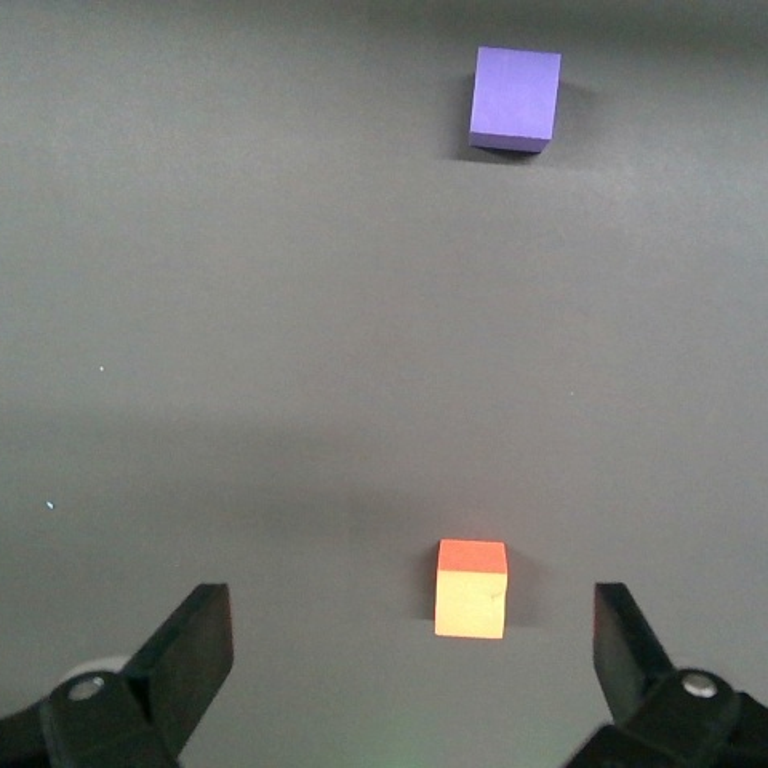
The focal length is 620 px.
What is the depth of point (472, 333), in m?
0.545
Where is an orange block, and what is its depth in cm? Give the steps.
Pixel: (471, 567)
Edge pixels: (469, 635), (473, 541)
Size in the image = sqrt((473 - 469)^2 + (635 - 541)^2) = 94 px
True size: about 8.2 cm
Distance = focal length * true size / size in the image = 620 * 8.2 / 94 = 54.1 cm
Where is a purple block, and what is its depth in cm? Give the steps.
Pixel: (517, 80)
Edge pixels: (474, 96), (554, 104)
Size in the image = sqrt((554 - 474)^2 + (104 - 96)^2) = 80 px
True size: about 5.8 cm
Distance = focal length * true size / size in the image = 620 * 5.8 / 80 = 45.0 cm
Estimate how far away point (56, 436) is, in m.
0.579
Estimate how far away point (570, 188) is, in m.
0.519
